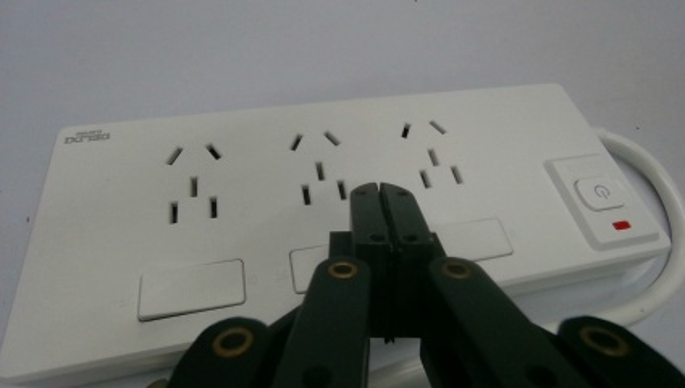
| nearer of the spot at (314, 28) and the switch near (600, 194) | The switch near (600, 194). |
| the spot at (491, 188) depth (from camera) | 13.0 centimeters. |
| range to the spot at (461, 84) | 19.4 centimeters. |
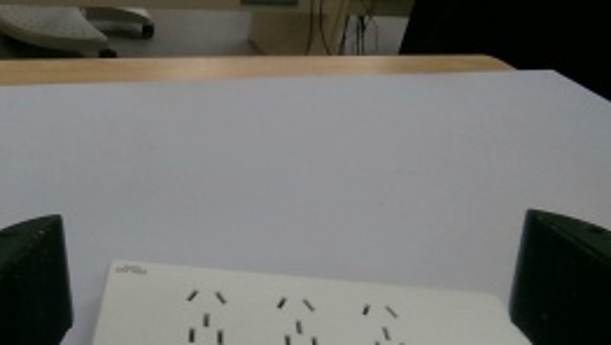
| nearer of the spot at (357, 285) and the spot at (574, 313) | The spot at (574, 313). |
| the spot at (593, 336) depth (from camera) | 8.3 centimeters. |
| range to the spot at (19, 325) | 7.3 centimeters. |
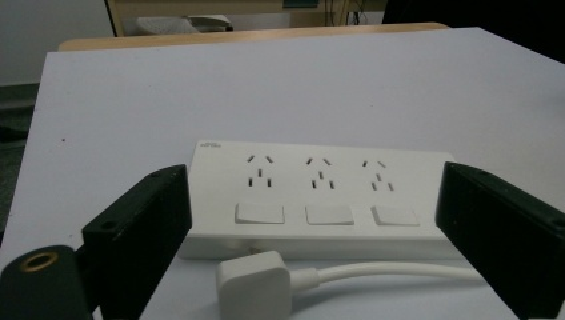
| nearer of the plug near (253, 287) and the strip near (320, 199) | The plug. |
| the spot at (325, 18) depth (from camera) | 164.7 centimeters. |
| range to the spot at (413, 35) | 55.8 centimeters. |
